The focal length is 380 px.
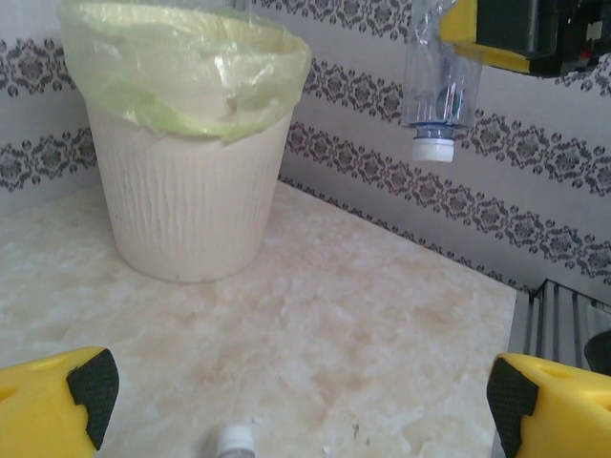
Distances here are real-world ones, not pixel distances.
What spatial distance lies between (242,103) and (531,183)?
0.509 m

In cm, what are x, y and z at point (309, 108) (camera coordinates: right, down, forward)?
(2.2, -25.6, 77.6)

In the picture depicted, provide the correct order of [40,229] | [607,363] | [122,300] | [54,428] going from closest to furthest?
[54,428], [607,363], [122,300], [40,229]

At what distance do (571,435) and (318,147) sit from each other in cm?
76.6

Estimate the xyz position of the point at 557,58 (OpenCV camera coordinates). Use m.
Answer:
(0.190, -0.128, 0.273)

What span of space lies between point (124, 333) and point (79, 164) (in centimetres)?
34.4

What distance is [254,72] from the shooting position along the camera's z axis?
1.126ft

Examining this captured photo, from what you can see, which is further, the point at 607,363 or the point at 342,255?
the point at 342,255

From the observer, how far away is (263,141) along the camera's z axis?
415mm

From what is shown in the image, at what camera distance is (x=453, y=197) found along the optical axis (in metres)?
0.693

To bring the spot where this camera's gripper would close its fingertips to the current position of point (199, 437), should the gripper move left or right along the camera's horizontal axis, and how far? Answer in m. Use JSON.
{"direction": "left", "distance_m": 0.094}

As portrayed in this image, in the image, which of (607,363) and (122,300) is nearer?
(607,363)

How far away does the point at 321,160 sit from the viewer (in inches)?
31.99

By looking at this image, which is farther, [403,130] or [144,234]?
[403,130]

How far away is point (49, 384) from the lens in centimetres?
7.1

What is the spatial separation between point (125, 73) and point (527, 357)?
1.171 ft

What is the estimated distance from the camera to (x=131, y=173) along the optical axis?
0.403 meters

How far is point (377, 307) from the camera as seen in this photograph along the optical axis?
53.2cm

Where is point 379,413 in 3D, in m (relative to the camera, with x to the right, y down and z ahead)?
(0.086, 0.194, 0.399)

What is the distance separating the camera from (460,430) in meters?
0.399

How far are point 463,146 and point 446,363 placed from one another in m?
0.374

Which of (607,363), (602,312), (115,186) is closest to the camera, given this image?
(607,363)

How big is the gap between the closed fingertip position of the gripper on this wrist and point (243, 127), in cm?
31.8

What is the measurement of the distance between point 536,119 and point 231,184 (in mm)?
485

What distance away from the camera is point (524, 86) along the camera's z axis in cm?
56.7

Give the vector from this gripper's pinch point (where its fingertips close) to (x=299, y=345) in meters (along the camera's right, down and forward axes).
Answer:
(0.000, 0.103, 0.361)

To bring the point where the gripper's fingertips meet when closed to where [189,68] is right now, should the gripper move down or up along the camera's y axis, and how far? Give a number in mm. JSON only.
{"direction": "up", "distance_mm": 176}
